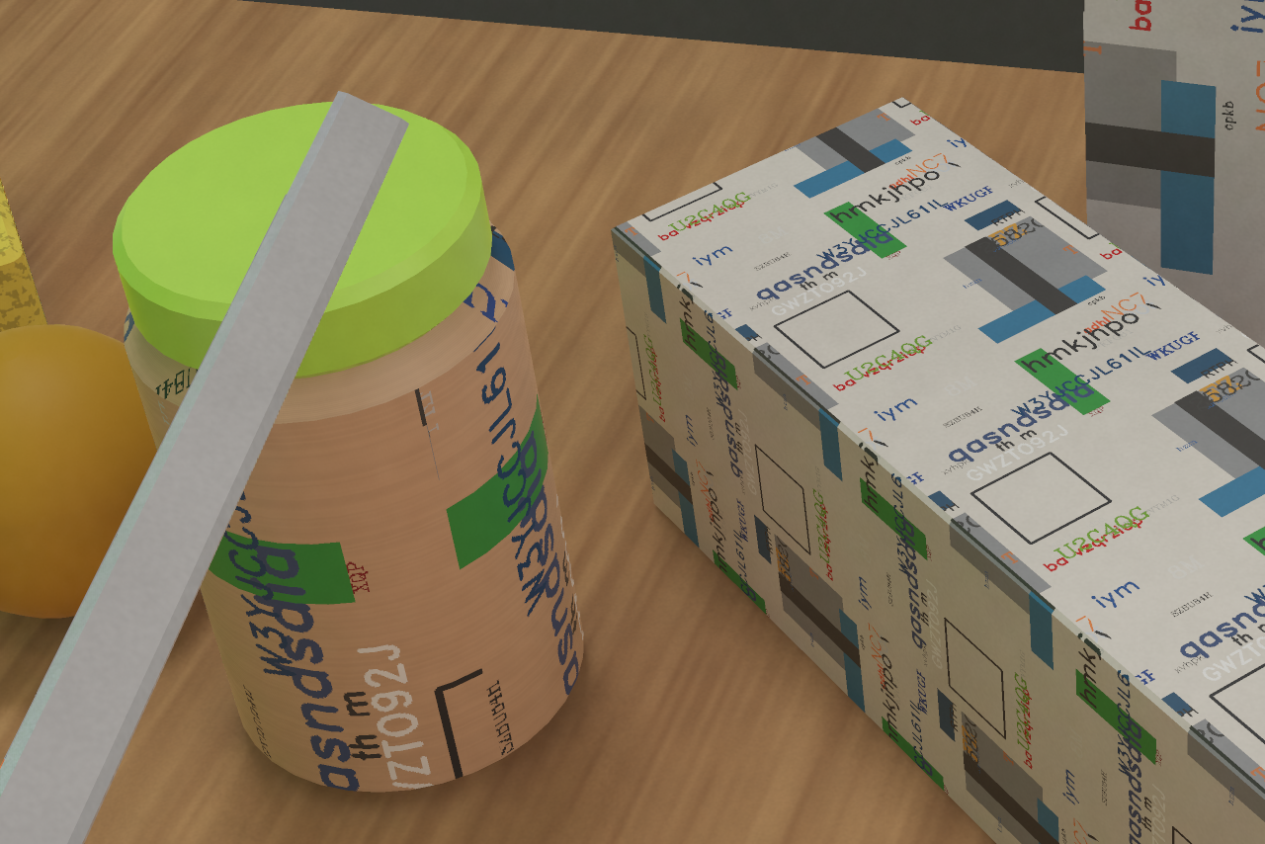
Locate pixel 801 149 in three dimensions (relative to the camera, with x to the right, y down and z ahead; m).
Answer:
(0.031, -0.051, 0.492)

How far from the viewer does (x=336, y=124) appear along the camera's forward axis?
0.267 meters

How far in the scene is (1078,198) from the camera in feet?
1.923

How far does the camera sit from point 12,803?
0.651 feet

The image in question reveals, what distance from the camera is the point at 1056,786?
414 mm

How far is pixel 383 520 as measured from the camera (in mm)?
425

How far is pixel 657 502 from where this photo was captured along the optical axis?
1.709 feet

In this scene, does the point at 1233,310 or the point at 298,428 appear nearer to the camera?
the point at 298,428

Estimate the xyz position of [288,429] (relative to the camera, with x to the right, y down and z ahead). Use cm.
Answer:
(-5.4, 0.1, 41.2)

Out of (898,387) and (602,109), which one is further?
(602,109)

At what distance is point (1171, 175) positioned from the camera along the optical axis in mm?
476

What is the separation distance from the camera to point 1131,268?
451 millimetres

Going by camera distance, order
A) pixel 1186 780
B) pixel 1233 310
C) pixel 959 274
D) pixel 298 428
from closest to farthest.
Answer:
pixel 1186 780 → pixel 298 428 → pixel 959 274 → pixel 1233 310

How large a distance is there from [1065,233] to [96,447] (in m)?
0.180

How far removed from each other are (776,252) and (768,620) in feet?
0.237

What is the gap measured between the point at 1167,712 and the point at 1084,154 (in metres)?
0.250
